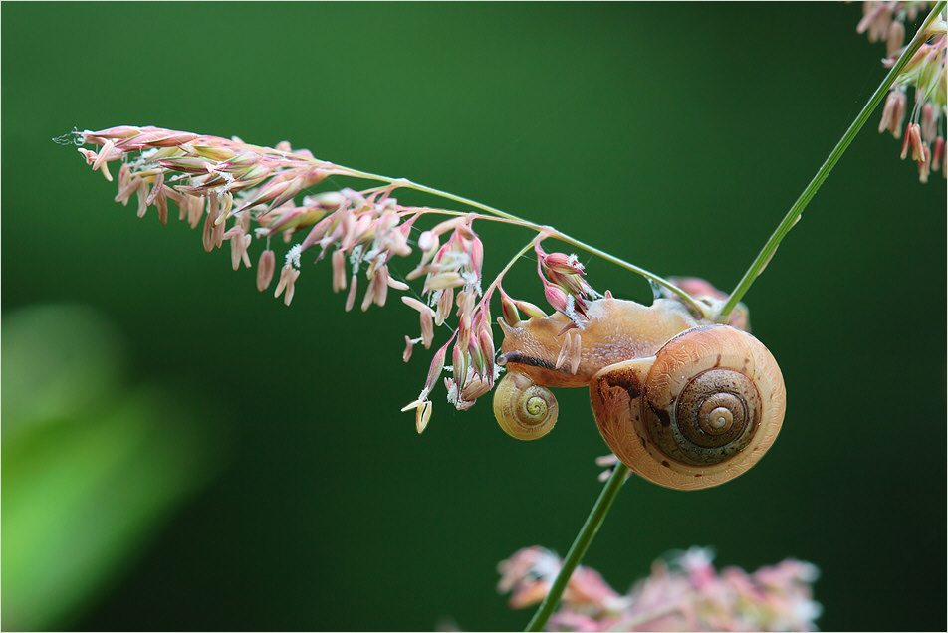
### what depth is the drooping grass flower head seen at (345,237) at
Roughly 7.9 centimeters

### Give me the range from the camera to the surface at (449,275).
Roughly 8.1 centimeters

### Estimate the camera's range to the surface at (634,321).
Roughly 10.0 centimeters

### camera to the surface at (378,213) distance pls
Roughly 8.1 centimeters

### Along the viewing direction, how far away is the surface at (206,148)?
Roughly 8.4 centimeters

